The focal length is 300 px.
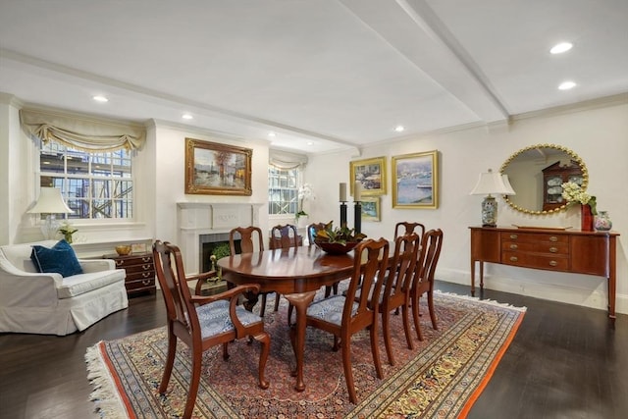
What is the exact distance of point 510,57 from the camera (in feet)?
8.32

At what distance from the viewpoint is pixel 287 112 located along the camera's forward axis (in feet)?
13.2

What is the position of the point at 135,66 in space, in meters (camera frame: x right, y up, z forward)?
(-1.60, 1.29, 2.70)

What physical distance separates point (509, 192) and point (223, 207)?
13.8ft

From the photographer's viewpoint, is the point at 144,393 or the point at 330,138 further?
the point at 330,138

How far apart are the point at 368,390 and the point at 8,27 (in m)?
3.49

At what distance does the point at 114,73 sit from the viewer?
111 inches

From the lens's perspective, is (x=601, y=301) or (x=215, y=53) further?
(x=601, y=301)

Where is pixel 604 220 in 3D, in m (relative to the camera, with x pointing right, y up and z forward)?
(3.20, -0.12, 3.30)

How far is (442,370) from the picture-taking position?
219cm

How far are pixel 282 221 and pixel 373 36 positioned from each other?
15.5 ft

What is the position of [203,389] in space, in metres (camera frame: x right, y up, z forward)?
(-0.72, -1.17, 1.96)

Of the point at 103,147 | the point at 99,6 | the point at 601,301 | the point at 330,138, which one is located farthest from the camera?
the point at 330,138

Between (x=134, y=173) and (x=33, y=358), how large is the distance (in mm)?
2880

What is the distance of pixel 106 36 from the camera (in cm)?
223

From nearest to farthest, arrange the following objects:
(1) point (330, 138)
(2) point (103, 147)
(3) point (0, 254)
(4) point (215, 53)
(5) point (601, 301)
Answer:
1. (4) point (215, 53)
2. (3) point (0, 254)
3. (5) point (601, 301)
4. (2) point (103, 147)
5. (1) point (330, 138)

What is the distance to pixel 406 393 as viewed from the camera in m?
1.91

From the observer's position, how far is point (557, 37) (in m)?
2.23

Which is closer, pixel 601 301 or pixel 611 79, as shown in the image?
pixel 611 79

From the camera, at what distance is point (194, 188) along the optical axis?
474 centimetres

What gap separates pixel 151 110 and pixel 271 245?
2.35 metres

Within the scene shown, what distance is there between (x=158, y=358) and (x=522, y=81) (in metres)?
4.20

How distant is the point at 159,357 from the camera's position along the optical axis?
7.72ft
